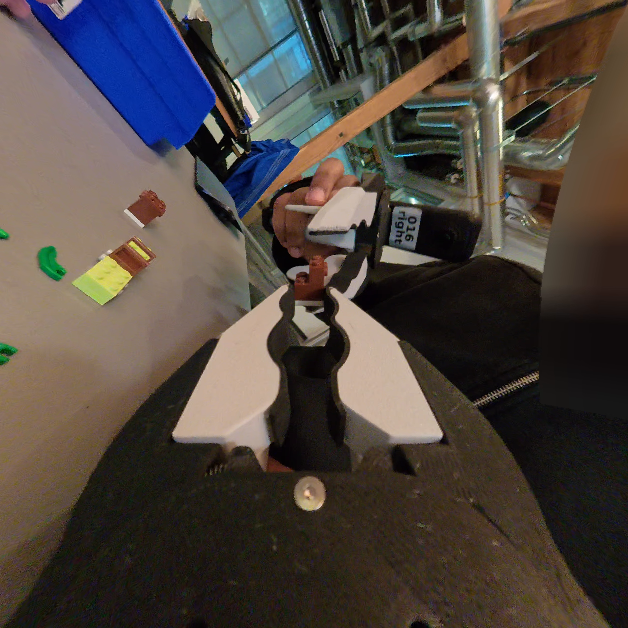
The range from the camera to the lime-and-brown build at (112, 268) is 146 millimetres.
Between the small brown brick assembly at (310, 276) and the blue bin at (136, 68), the distance is 335 millimetres.
distance from the brown block at (146, 208) to the spot at pixel (17, 57) is roughly 132 millimetres
The distance from the camera to the blue bin at (136, 68) comes out to 280 millimetres.
The Euclidean distance from the spot at pixel (96, 0) to the lime-and-brown build at (112, 268) measures 301 millimetres.
The image puts the spot at pixel (96, 0) at a depth of 246 millimetres.
